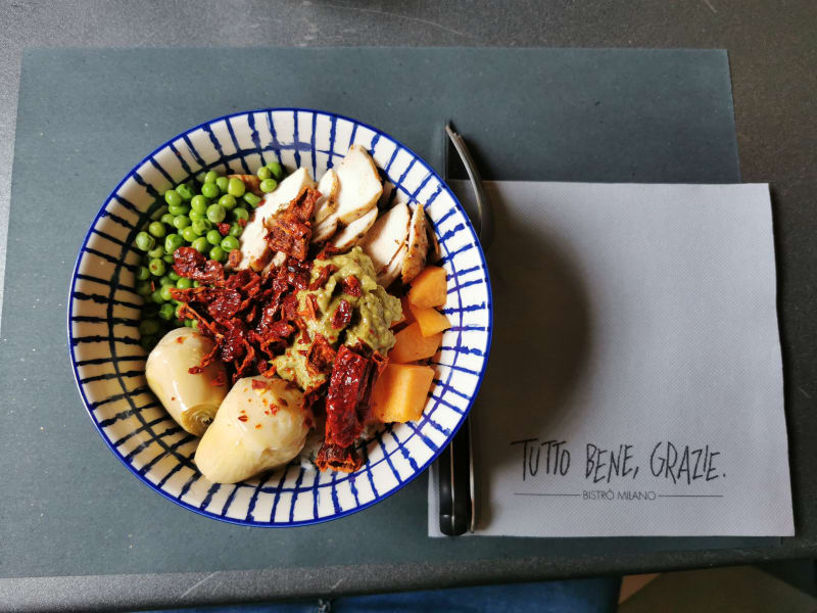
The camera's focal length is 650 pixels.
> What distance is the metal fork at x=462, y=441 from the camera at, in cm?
36.7 cm
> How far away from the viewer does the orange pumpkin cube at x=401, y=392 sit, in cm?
32.0 cm
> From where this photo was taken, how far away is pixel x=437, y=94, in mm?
414 mm
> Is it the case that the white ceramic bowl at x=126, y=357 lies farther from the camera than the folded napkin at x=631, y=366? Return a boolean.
False
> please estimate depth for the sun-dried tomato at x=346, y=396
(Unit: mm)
301 mm
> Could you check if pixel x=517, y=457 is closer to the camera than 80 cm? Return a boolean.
True
